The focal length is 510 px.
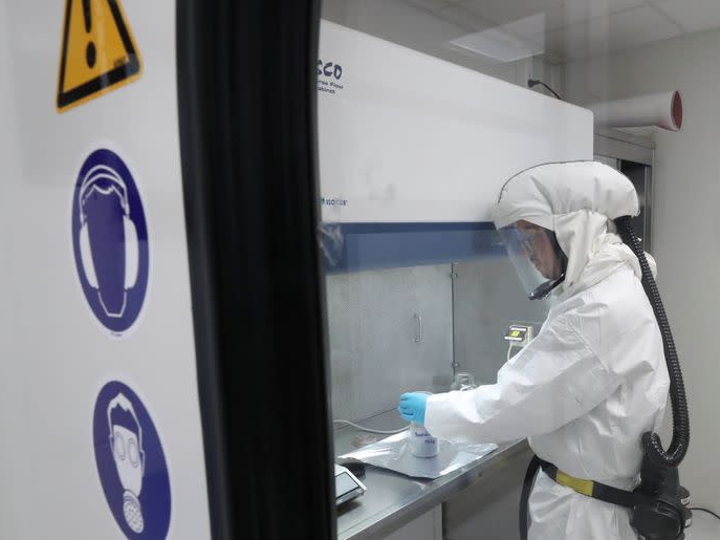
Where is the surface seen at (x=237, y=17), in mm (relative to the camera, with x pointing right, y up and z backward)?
(-67, 138, -281)

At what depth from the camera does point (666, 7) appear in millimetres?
1242

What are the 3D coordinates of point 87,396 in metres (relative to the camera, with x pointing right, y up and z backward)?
(-0.22, -0.10, -0.42)

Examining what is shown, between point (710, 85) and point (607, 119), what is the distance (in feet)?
1.14

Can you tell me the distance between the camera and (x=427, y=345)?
6.13 ft

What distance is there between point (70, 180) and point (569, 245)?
1.05 meters

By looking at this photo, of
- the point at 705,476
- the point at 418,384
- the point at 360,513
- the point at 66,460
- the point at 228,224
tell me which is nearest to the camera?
the point at 228,224

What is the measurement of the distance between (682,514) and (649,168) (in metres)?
0.91

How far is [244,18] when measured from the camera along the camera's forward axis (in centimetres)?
28

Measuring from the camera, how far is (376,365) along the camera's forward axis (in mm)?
1734

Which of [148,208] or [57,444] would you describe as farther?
[57,444]

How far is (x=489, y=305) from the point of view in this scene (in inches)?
69.4

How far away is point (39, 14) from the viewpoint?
403 millimetres

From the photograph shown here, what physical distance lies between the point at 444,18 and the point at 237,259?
176 cm

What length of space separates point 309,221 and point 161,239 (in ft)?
0.29

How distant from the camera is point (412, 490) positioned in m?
1.22

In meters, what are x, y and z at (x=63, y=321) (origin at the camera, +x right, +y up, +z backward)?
(-0.25, -0.04, -0.43)

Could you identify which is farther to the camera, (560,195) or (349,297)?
(349,297)

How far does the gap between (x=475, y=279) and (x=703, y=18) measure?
3.13ft

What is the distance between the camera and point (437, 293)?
1874 millimetres

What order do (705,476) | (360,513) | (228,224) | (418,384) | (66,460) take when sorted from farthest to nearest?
(418,384) > (705,476) > (360,513) > (66,460) > (228,224)

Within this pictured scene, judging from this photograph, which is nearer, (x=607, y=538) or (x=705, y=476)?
(x=607, y=538)

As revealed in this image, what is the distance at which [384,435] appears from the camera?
5.22ft
